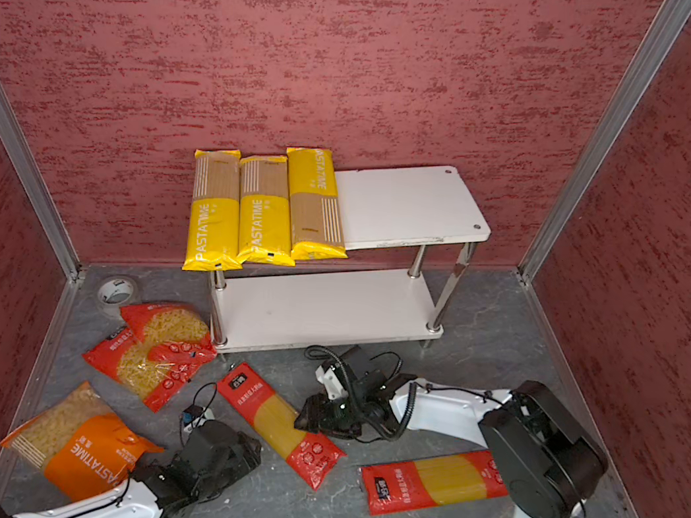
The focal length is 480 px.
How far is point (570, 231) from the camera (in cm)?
110.9
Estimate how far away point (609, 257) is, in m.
0.98
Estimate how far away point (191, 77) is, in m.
0.88
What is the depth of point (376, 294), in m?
1.11
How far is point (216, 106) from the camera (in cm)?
92.8
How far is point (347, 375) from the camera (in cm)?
76.9
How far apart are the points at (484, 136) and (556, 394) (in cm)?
55.9
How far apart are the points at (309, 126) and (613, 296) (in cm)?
71.0
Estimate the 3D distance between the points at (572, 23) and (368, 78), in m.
0.35
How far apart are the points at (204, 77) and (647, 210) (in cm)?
84.9
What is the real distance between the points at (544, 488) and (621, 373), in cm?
60.5
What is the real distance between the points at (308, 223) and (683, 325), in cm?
64.6
